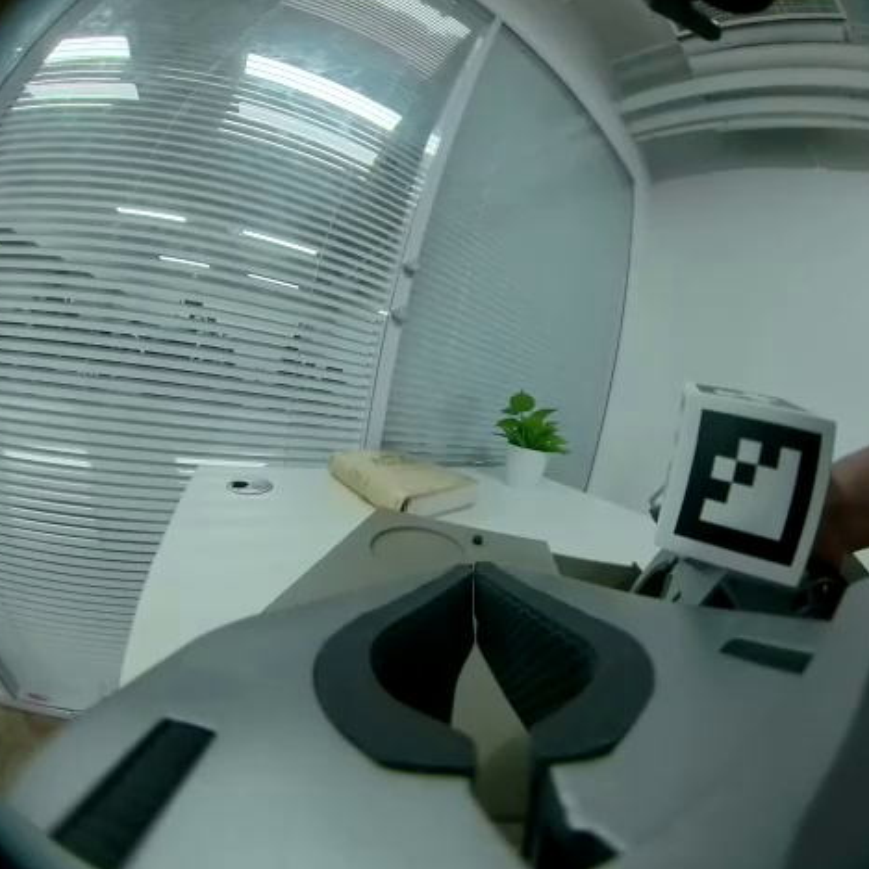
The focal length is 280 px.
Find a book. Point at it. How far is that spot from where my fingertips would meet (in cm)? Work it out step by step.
Where the fingertips would meet: pixel (493, 565), depth ≈ 11.0 cm
Book: pixel (395, 482), depth ≈ 37.8 cm
Ahead = object depth - fingertip depth = 37.8 - 11.0 = 26.8 cm
Right of the fingertips ≈ -11.8 cm
Down from the fingertips ≈ 1.0 cm
Straight-line distance = sqrt(ahead^2 + right^2 + down^2) = sqrt(26.8^2 + (-11.8)^2 + 1.0^2) = 29.3 cm
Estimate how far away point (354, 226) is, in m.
0.434
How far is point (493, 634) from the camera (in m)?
0.091
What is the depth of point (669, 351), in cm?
112.3
